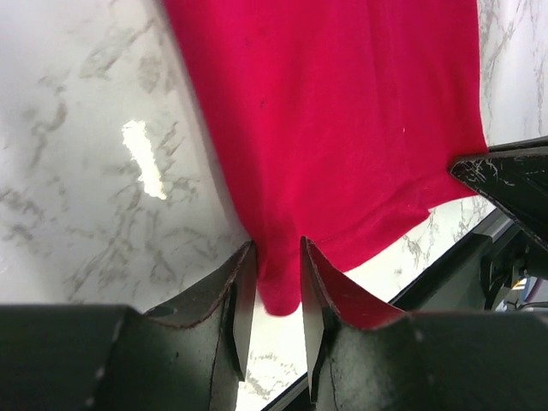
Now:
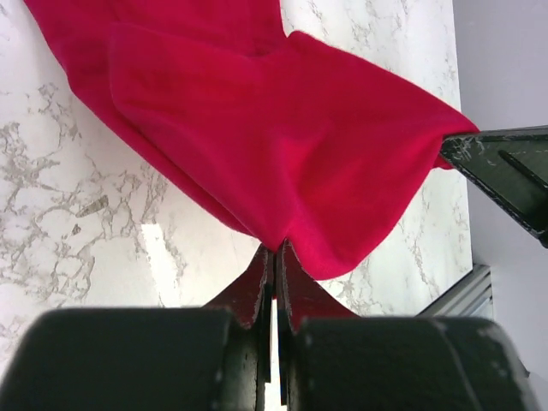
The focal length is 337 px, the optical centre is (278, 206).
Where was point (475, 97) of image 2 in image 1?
out of view
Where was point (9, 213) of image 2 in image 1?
out of view
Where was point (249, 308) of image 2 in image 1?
on the gripper
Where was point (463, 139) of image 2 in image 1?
moved
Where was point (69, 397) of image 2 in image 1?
on the gripper
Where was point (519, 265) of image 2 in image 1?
out of view
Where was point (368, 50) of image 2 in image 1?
out of view
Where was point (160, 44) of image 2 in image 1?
out of view
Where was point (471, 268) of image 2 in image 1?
out of view
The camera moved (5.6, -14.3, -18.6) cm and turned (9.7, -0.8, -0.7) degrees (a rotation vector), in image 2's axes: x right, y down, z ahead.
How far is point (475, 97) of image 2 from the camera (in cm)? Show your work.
Same point in image 1: out of view, so can't triangulate
Estimated depth ≈ 64.6 cm
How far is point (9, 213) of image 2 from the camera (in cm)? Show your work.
Same point in image 1: out of view, so can't triangulate
Estimated depth ≈ 23.1 cm
